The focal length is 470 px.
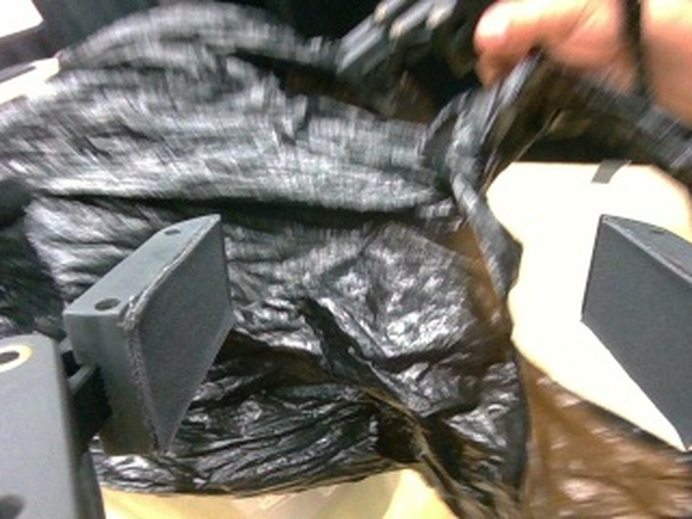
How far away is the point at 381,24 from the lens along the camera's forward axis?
261mm

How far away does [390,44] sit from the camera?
258 mm

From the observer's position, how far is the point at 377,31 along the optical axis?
26.0 cm

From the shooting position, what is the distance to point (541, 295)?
0.359 meters

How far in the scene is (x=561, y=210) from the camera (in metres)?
0.425

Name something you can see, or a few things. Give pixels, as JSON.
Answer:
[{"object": "black bag", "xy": [353, 314]}]

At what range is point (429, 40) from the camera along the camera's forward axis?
9.86 inches

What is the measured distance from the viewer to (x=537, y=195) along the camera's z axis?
0.454 m

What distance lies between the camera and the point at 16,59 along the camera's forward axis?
1.798 meters
